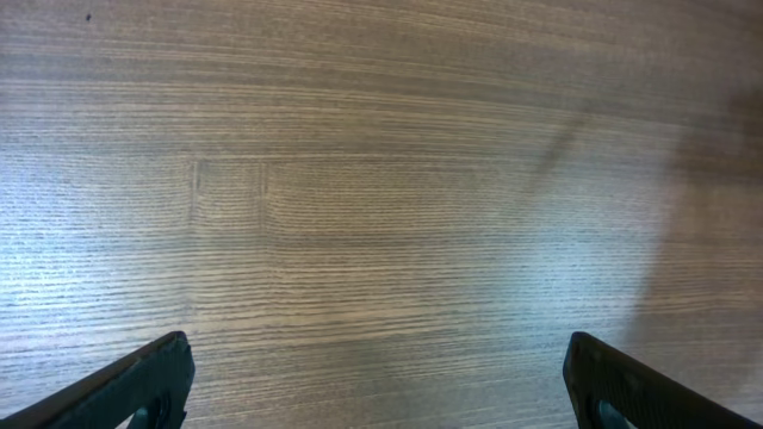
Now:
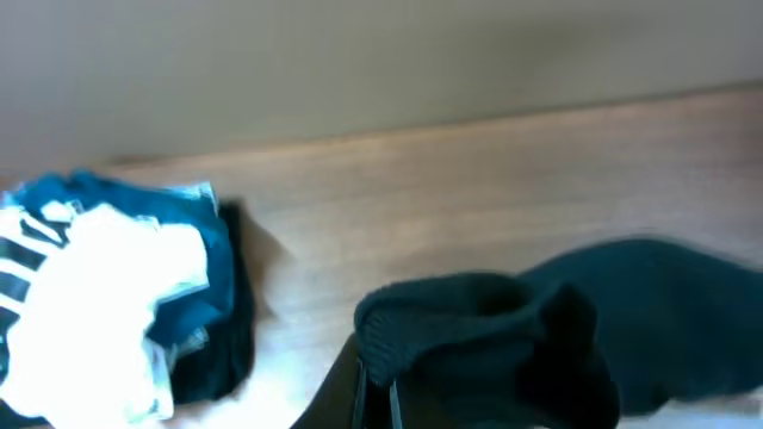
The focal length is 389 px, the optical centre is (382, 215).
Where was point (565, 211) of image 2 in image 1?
[557, 20]
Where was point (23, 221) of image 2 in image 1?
out of view
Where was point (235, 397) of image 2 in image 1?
out of view
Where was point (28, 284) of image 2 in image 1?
out of view
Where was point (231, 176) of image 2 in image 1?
out of view
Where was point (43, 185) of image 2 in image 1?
out of view
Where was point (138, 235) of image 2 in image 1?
out of view
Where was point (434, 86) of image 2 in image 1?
out of view
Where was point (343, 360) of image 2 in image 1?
on the gripper
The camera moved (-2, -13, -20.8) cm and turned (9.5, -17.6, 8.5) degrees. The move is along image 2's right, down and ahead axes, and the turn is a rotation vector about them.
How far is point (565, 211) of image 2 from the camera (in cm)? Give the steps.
In image 1: (557, 20)
Lens distortion: small
With the camera's turn undone = (557, 20) rotated by (-9.5, 17.6, -8.5) degrees = (673, 31)
Shift in y = 31 - 211 = -180 px
Pixels from centre = 31 - 215 = -184 px
Depth = (focal length * move down - pixels from centre * move ahead) / shift = (389 * (-13) - (-184) * (-20.8)) / (-180) = (-5057 - 3827.2) / (-180) = -8884.2 / (-180) = 49.4 cm
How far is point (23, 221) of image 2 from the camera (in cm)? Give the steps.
In image 1: out of view, so can't triangulate
Depth by eye ~ 38.0 cm
